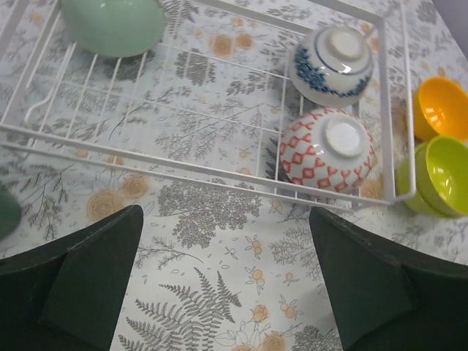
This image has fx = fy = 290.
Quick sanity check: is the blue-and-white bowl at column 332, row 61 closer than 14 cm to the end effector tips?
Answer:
no
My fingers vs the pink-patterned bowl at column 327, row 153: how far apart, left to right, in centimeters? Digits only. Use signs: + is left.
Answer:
-10.7
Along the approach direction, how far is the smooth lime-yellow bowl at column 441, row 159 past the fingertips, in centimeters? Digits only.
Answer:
20.9
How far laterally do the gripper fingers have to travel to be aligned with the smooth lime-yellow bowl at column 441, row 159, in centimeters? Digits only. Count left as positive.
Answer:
-31.4
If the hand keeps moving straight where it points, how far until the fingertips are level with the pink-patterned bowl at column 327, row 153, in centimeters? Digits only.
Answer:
13.7
